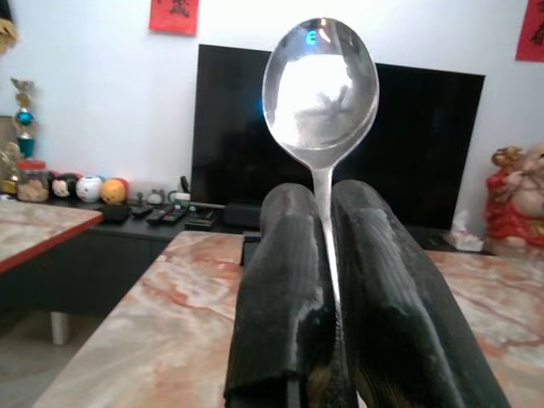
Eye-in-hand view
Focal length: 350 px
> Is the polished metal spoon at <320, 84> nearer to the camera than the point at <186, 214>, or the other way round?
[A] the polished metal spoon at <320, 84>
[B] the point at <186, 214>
[A] the polished metal spoon at <320, 84>
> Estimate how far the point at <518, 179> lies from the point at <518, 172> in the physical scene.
0.03m.
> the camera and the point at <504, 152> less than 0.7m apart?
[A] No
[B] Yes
[A] No
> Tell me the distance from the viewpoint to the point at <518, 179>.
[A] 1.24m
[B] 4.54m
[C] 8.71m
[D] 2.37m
[A] 1.24m
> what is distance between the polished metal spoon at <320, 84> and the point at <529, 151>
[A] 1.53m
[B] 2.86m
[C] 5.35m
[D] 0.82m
[A] 1.53m
